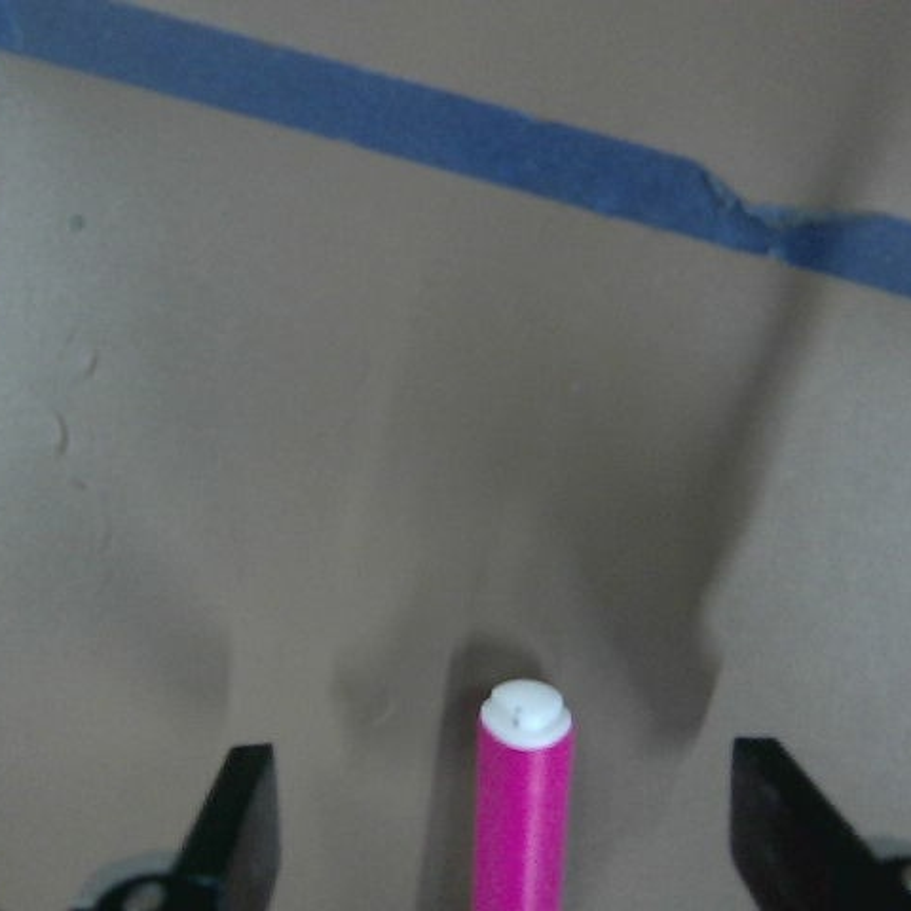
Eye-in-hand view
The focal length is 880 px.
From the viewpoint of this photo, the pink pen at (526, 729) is 145 mm away.
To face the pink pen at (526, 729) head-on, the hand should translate 3 mm to the right and 14 mm up.
